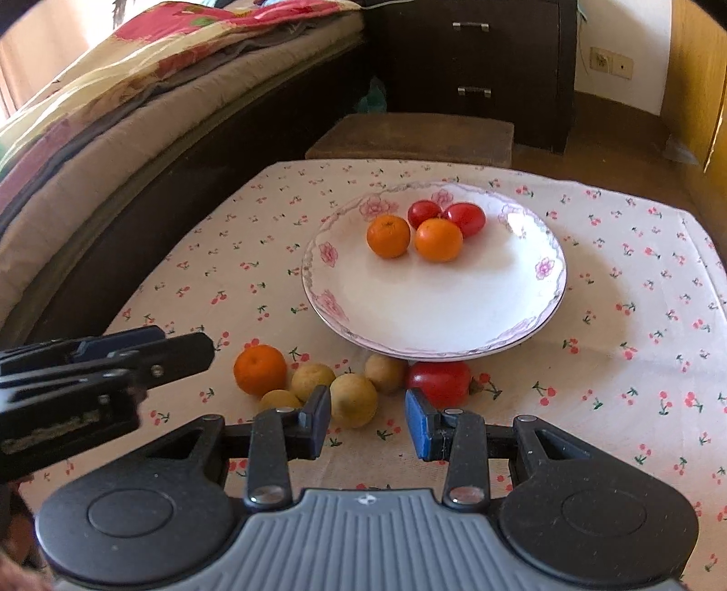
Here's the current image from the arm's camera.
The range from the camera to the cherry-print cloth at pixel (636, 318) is 19.5 cm.
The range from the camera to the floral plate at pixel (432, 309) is 22.8 cm.
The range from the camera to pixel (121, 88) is 25.6 cm.
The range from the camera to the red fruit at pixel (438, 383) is 17.6 cm.
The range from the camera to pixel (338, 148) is 42.5 cm.
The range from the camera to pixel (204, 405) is 20.9 cm.
